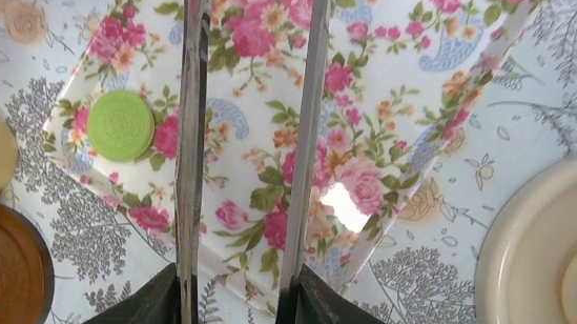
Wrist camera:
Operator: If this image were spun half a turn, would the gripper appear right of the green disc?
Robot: no
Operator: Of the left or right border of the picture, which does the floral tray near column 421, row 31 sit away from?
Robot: left
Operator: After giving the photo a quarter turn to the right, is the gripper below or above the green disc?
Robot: below
